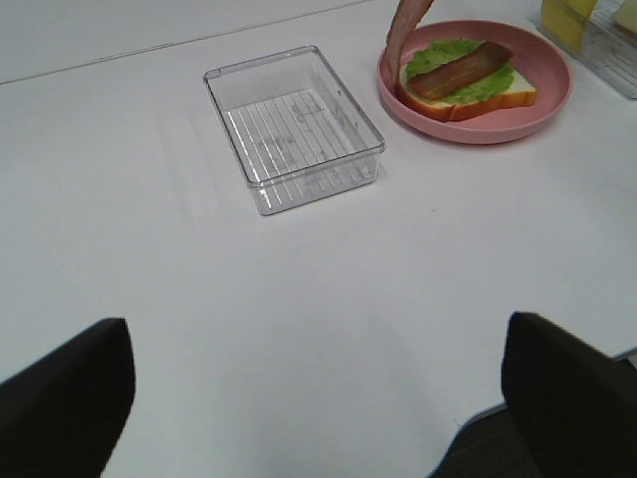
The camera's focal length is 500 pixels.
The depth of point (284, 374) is 37.7 cm.
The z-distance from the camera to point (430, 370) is 37.4 cm.
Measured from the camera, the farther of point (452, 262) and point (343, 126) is point (343, 126).
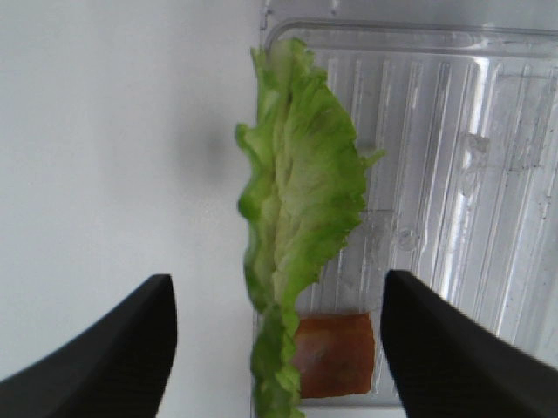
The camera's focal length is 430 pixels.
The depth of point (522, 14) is 16.9 cm.
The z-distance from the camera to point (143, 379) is 9.4 cm.
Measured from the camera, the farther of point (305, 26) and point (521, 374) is point (305, 26).
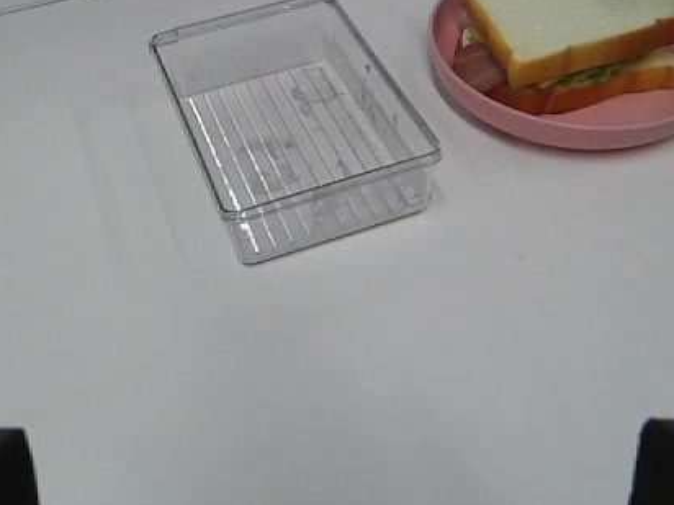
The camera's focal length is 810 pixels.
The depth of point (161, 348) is 43.7 cm.
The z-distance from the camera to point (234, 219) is 44.5 cm.
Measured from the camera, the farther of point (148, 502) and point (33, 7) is point (33, 7).
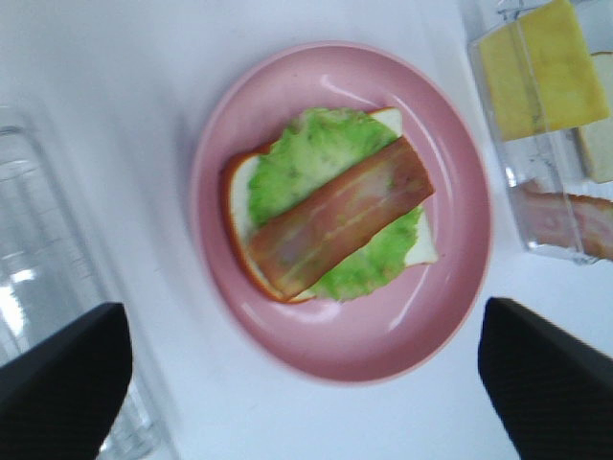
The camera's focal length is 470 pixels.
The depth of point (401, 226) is 30.3 cm.
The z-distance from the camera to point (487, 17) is 37.8 cm.
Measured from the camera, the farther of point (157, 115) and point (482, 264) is point (482, 264).
